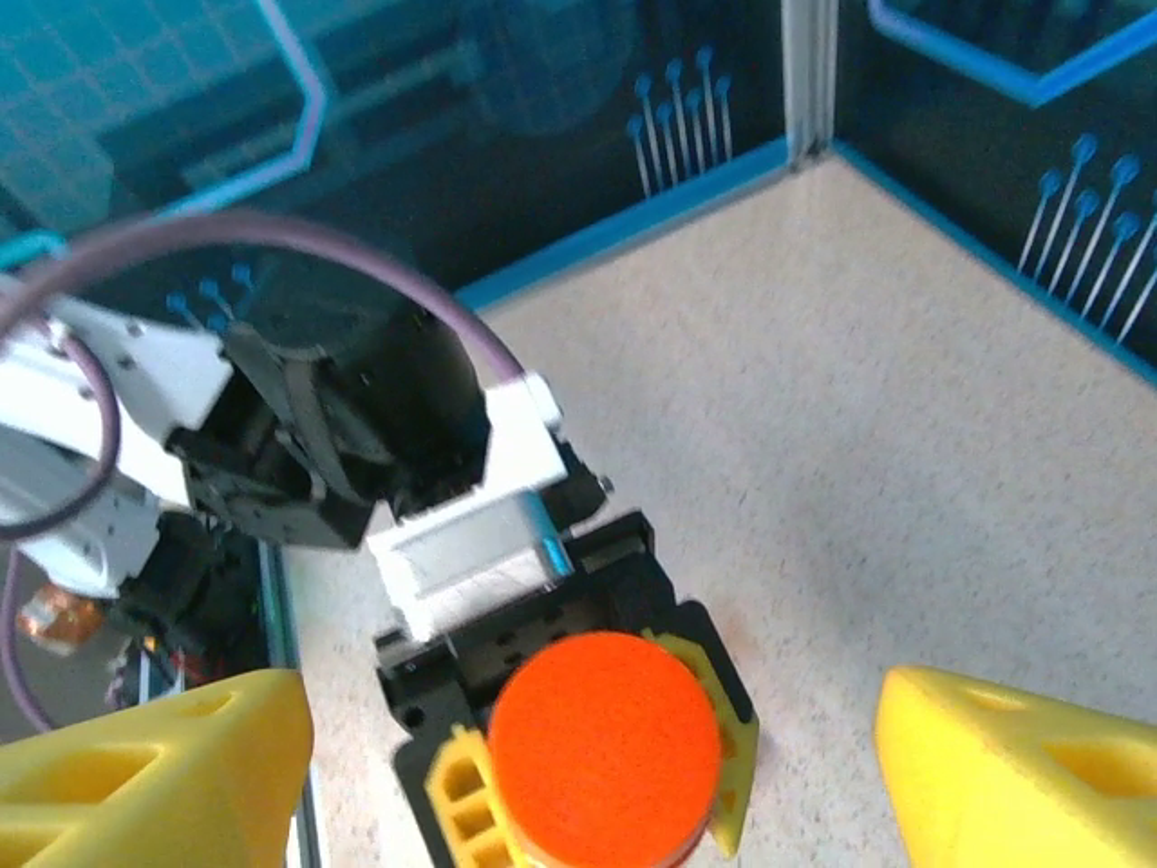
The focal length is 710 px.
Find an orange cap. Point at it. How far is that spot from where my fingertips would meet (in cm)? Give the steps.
Where the fingertips would meet: pixel (591, 704), depth ≈ 9.3 cm
Orange cap: pixel (604, 731), depth ≈ 14.9 cm
Forward = object depth - fingertip depth = 14.9 - 9.3 = 5.6 cm
Right of the fingertips ≈ 0.4 cm
Down from the fingertips ≈ 2.7 cm
Distance = √(forward² + right² + down²) = √(5.6² + 0.4² + 2.7²) = 6.2 cm
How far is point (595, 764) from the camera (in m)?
0.15
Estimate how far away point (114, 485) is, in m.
0.47
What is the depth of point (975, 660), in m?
0.46
